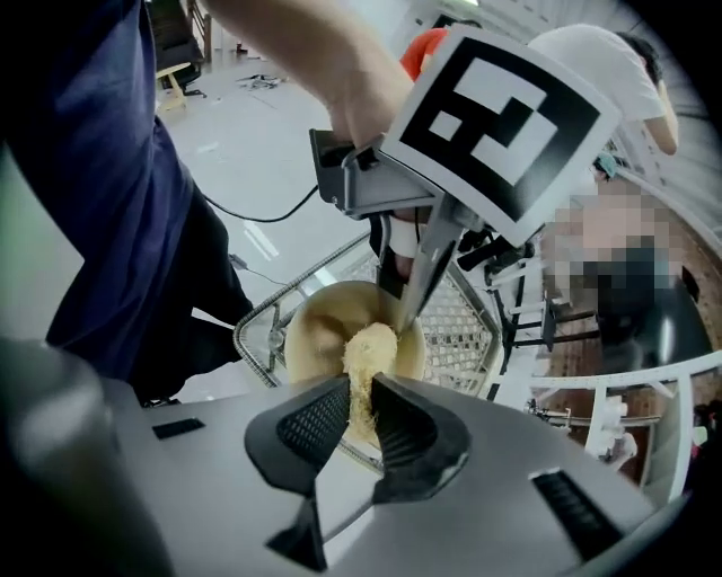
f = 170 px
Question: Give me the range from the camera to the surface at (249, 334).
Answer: ~27.1 cm

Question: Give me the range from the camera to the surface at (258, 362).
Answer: ~26.7 cm

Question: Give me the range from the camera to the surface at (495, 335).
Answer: ~51.1 cm

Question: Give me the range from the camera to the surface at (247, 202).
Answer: ~103.9 cm

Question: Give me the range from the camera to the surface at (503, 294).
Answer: ~160.4 cm

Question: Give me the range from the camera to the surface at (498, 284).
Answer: ~156.3 cm

